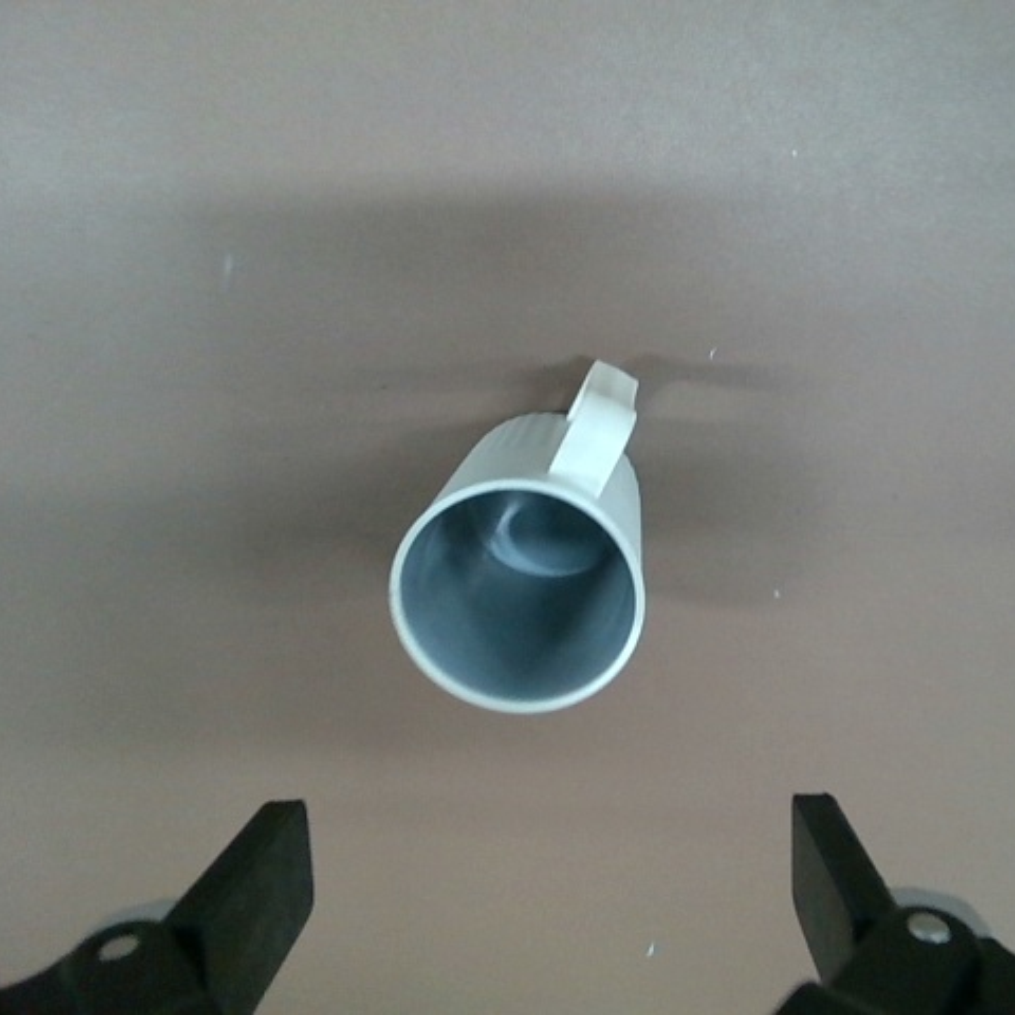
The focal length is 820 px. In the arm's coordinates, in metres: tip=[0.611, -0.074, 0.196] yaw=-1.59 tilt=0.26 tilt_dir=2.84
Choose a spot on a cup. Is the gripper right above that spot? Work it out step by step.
Cup: at (514, 576)
Going straight down, the gripper lands at: (611, 483)
Offset right in the image: about -0.042 m
Offset up in the image: about -0.042 m
Image right, in the arm's axes = (cos(yaw), sin(yaw)) = (cos(-1.59), sin(-1.59)) = (-0.019, -1.000)
Image up, in the arm's axes = (-sin(yaw), cos(yaw)) = (1.000, -0.019)
Move = offset right * image right + offset up * image up = -0.042 * (-0.019, -1.000) + (-0.042) * (1.000, -0.019) = (-0.041, 0.043) m
Goal = tip + move = (0.611, -0.074) + (-0.041, 0.043) = (0.570, -0.031) m
Distance to move = sqrt((-0.041)^2 + 0.043^2) = 0.059 m
Lined up (within 0.02 m)? 0.059 >= 0.02, so no
